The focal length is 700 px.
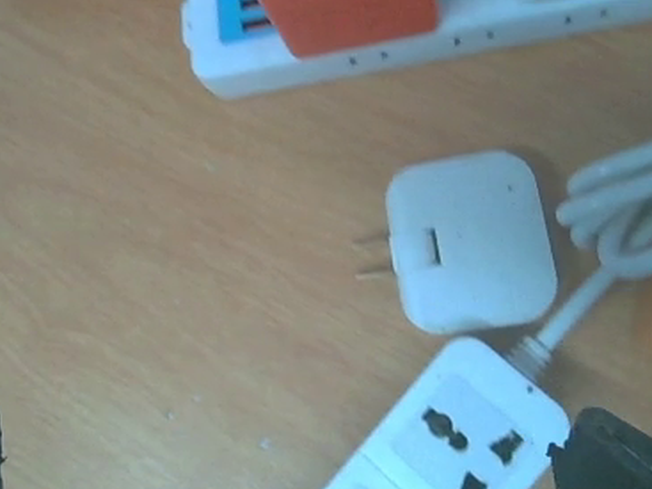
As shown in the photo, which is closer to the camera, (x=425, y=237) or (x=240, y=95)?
(x=425, y=237)

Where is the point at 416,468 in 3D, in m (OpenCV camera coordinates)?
(0.030, 0.074, 0.241)

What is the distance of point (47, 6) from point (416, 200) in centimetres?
21.6

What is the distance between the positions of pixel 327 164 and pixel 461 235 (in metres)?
0.066

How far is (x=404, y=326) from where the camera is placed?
279 millimetres

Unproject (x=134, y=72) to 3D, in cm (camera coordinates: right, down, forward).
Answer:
(-9.1, -8.2, 32.2)

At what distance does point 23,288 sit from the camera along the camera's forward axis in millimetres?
315

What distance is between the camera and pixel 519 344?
0.259 m

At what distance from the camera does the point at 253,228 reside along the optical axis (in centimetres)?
29.8

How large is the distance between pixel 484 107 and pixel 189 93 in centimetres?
13.1

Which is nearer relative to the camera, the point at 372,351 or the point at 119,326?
the point at 372,351

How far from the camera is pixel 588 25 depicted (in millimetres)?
275

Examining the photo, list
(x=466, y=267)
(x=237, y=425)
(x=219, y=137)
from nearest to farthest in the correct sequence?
1. (x=466, y=267)
2. (x=237, y=425)
3. (x=219, y=137)

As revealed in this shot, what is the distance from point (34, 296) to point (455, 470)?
198 millimetres

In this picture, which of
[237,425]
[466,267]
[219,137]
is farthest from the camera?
[219,137]

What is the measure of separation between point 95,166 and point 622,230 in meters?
0.223

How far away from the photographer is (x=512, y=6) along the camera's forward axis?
0.260 m

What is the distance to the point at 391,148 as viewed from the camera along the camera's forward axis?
292mm

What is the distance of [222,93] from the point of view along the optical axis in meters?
0.298

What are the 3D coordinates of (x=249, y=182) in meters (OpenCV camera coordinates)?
(-0.033, -0.027, 0.302)

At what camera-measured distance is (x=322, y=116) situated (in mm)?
300

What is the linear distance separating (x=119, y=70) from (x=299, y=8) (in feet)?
0.423

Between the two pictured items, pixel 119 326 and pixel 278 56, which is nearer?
pixel 278 56
